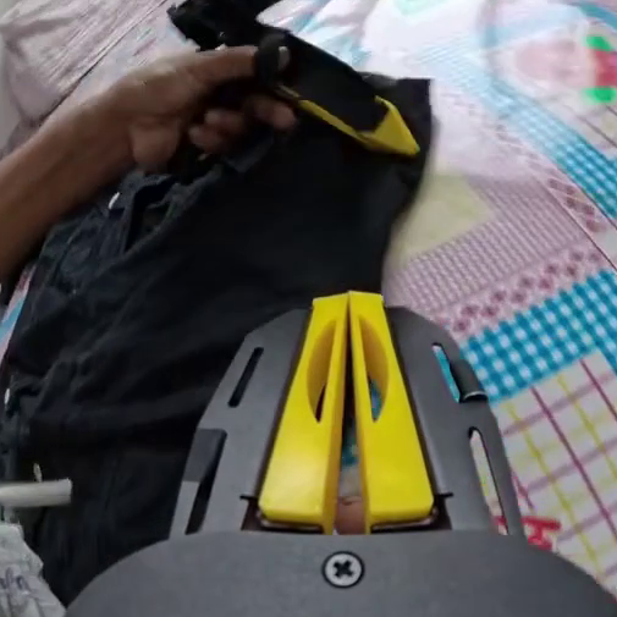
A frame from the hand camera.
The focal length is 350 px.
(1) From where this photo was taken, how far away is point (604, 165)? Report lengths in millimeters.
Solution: 178
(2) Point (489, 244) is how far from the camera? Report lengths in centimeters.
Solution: 20.0
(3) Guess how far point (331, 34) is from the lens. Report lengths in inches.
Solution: 15.7
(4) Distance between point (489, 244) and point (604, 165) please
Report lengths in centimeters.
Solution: 11.5
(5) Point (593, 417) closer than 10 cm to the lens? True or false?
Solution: False
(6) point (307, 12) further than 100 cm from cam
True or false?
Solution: False
